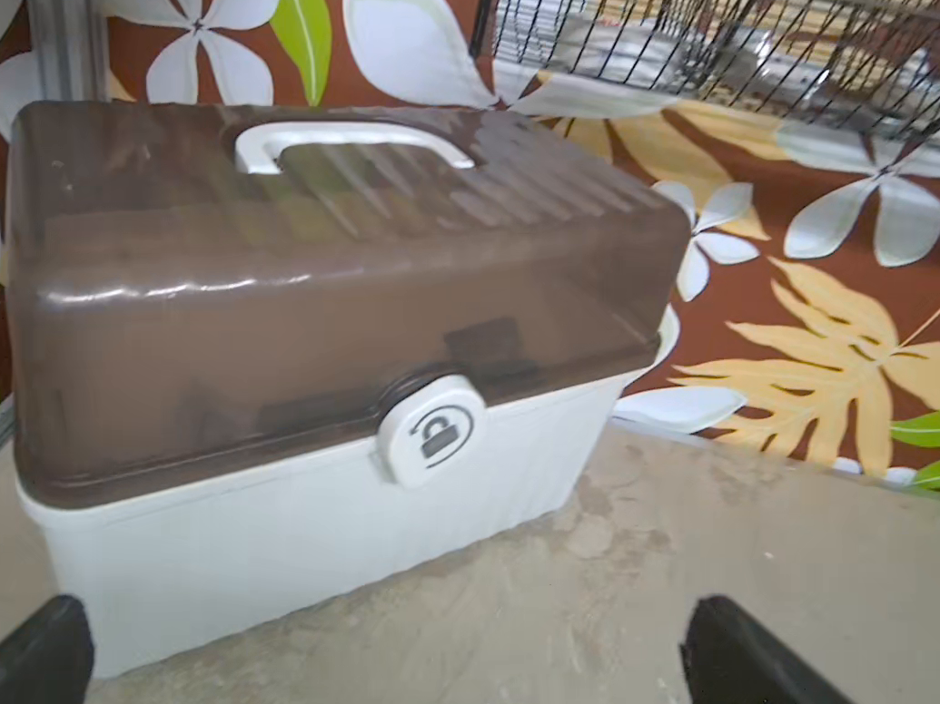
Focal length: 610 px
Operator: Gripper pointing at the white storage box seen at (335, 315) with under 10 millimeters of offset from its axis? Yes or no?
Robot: no
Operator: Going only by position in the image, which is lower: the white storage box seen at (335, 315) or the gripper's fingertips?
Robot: the gripper's fingertips
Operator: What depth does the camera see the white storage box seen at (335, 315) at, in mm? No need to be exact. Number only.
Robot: 232
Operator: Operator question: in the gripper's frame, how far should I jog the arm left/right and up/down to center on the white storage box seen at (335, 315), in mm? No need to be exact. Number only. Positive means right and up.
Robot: -20, -25
